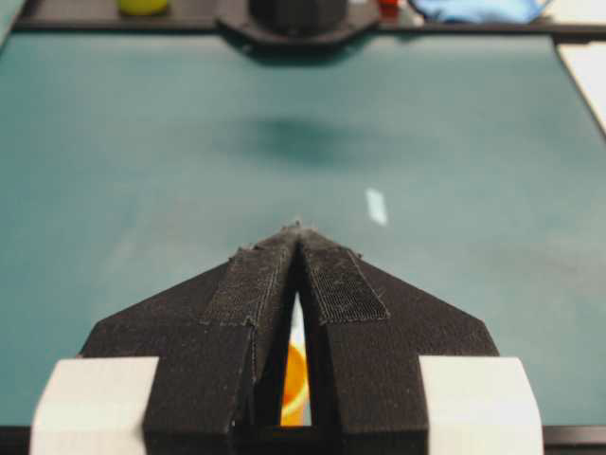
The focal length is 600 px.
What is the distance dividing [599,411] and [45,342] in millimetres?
378

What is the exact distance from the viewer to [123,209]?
1.762ft

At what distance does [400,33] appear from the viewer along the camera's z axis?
2.631 ft

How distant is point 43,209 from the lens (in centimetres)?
53.4

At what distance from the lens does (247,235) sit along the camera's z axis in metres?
0.512

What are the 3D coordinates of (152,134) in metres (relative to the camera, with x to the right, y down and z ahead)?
(-0.144, -0.093, 0.624)

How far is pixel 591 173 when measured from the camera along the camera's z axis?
1.925ft

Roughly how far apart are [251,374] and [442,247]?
0.455m

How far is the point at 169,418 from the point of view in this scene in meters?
0.061

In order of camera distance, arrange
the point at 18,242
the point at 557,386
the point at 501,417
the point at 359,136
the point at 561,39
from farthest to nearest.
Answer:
the point at 561,39 → the point at 359,136 → the point at 18,242 → the point at 557,386 → the point at 501,417

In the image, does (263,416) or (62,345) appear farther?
(62,345)

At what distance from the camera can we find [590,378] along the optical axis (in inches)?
16.22

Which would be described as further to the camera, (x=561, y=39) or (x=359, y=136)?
(x=561, y=39)

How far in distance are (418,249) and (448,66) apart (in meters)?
0.331

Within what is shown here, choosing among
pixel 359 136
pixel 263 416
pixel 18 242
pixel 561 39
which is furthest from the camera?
pixel 561 39

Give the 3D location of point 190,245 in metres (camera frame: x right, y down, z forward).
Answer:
(-0.085, 0.019, 0.503)

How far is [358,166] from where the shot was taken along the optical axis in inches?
23.31

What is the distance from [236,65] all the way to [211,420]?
2.340ft

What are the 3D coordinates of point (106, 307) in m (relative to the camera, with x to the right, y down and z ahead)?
(-0.139, 0.063, 0.450)

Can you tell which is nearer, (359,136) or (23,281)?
(23,281)

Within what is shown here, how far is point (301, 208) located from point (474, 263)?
0.157 m

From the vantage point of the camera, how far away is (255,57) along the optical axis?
2.477ft

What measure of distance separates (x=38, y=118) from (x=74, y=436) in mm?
646
